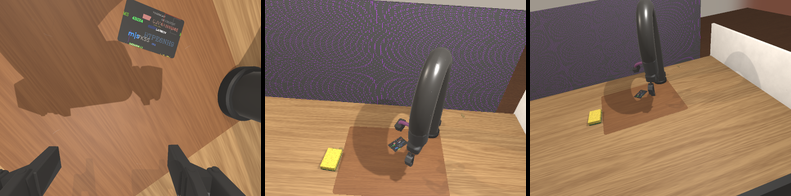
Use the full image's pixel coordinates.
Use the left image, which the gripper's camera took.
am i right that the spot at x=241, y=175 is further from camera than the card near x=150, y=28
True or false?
true

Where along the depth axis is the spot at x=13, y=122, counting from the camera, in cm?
The spot at x=13, y=122 sits about 19.5 cm away.

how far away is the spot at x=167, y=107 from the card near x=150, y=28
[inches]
Roughly 4.6 in in a straight line.

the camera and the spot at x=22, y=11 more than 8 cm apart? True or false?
true

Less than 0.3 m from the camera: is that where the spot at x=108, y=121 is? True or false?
true

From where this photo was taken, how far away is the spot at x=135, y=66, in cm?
21.4 cm from the camera.

